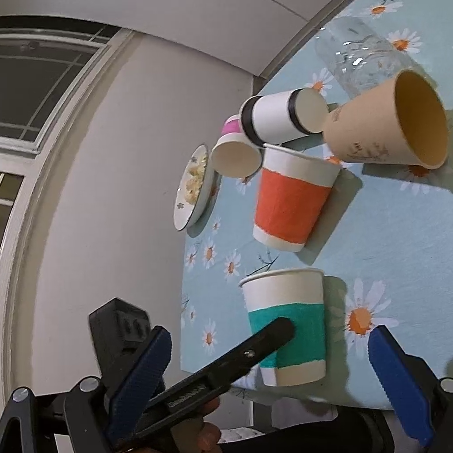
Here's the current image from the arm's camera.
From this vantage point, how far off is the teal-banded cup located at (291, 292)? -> 20.7 centimeters.
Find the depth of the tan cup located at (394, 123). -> 13.4 centimeters.
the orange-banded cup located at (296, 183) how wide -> 6.0 centimeters.
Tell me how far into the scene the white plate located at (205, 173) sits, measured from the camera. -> 51.2 centimeters.
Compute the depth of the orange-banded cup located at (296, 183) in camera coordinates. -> 22.4 centimeters.
